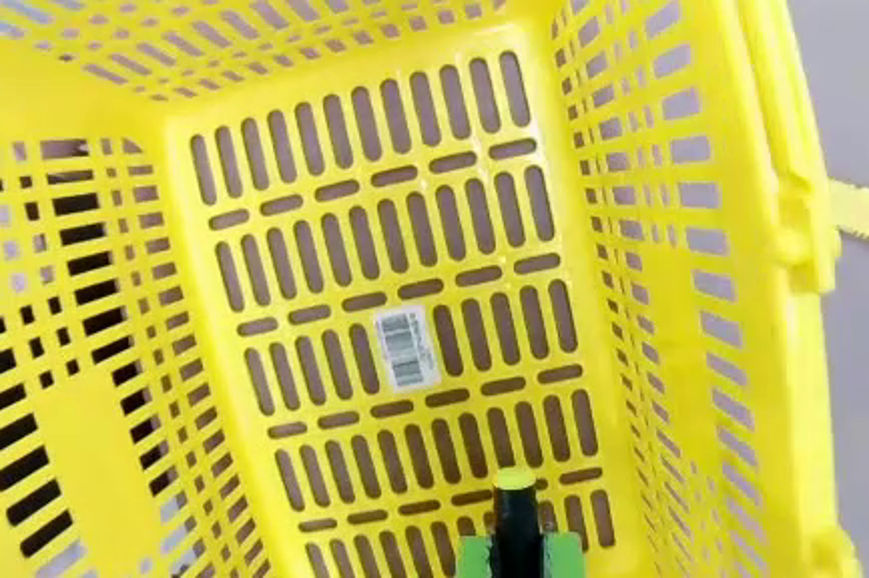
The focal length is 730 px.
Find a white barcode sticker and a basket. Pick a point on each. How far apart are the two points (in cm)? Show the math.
White barcode sticker: at (406, 344), depth ≈ 34.0 cm
Basket: at (300, 201), depth ≈ 33.1 cm
Offset in the image plane ≈ 8.4 cm
Depth offset = 34.0 − 33.1 = 0.9 cm
Distance = √(offset in the image plane² + depth offset²) = √(8.4² + 0.9²) = 8.4 cm
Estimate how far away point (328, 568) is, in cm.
37.3
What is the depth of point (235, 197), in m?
0.328
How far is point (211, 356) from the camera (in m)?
0.338
